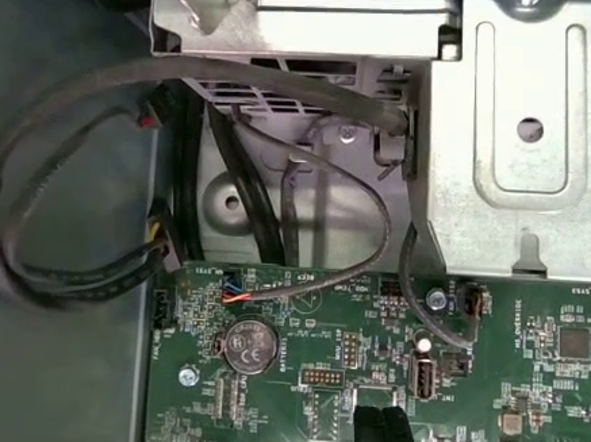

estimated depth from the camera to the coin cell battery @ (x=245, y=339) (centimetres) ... 20.1
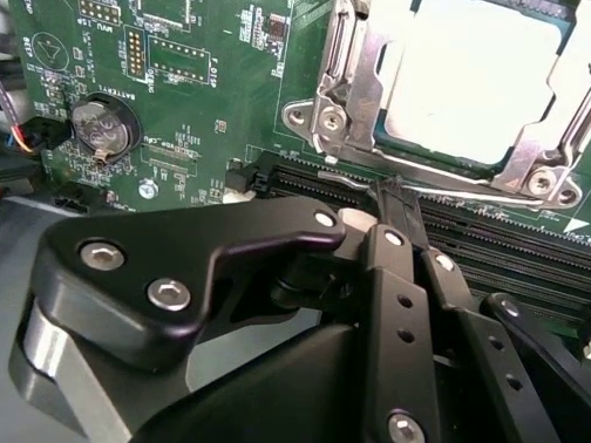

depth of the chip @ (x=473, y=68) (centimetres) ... 12.8
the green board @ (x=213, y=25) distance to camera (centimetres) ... 13.9
